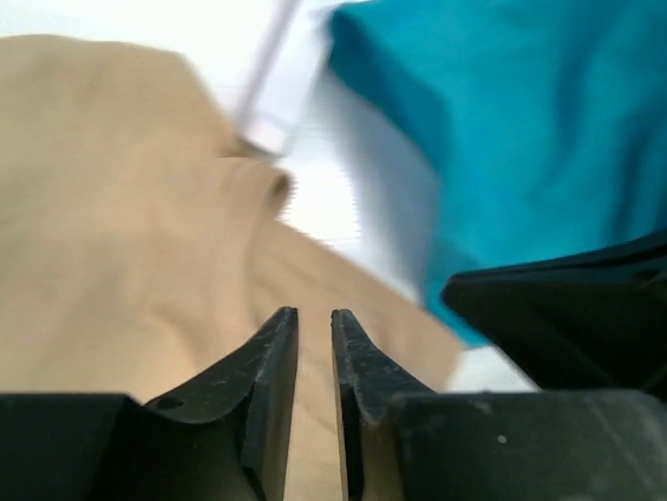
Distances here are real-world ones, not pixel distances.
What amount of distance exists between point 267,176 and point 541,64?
0.27m

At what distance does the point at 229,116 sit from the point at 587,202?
0.892 feet

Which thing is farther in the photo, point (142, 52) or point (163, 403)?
point (142, 52)

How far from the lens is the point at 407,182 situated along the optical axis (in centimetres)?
33.0

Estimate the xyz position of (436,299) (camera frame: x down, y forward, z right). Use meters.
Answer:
(0.033, 0.306, 0.068)

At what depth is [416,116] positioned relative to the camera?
0.30 meters

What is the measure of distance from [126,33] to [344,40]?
13.0 centimetres

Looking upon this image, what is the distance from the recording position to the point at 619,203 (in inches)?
14.00

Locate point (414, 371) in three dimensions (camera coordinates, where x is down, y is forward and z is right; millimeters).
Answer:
(74, 279, 50)

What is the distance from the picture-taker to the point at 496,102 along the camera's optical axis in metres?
0.36

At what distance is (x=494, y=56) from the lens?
376 millimetres

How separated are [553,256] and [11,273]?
33.2 cm

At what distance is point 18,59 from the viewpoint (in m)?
0.20

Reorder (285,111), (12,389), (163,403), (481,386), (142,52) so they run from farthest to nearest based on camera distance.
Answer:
(481,386)
(285,111)
(142,52)
(12,389)
(163,403)

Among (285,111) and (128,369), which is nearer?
(128,369)

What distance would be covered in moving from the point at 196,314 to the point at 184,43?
0.545 feet

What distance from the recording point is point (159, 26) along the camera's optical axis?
0.900 ft

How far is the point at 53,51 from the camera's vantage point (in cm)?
21.6

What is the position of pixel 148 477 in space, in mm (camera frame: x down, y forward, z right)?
(20, 39, -16)

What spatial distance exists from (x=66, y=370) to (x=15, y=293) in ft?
0.12

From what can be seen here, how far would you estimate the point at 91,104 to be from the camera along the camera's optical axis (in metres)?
0.23

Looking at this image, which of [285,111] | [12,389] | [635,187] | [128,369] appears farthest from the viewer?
[635,187]

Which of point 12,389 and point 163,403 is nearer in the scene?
point 163,403
